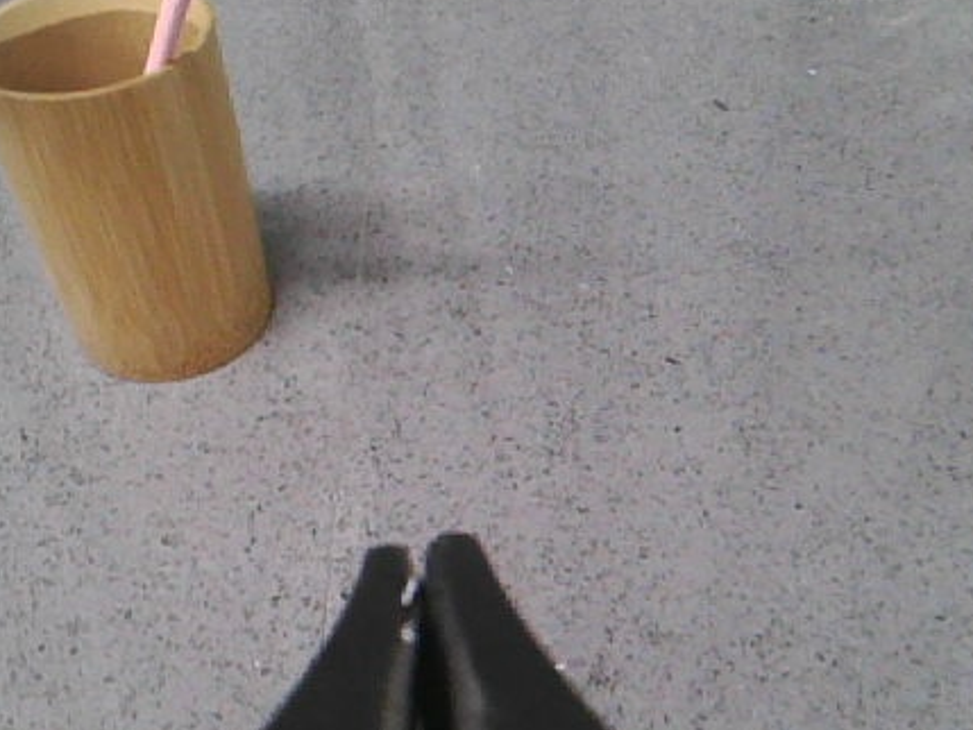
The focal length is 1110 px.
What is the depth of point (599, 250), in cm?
46.6
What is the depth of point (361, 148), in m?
0.531
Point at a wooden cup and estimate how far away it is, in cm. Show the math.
Position in the image: (121, 159)
Opposite edges: (28, 222), (237, 128)
Span in the image = sqrt((237 - 28)**2 + (222 - 128)**2) = 229 px
Actual span ~ 7.7 cm
Depth = focal length * actual span / span in the image = 1110 * 7.7 / 229 = 37.3 cm
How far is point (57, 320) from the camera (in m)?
0.456
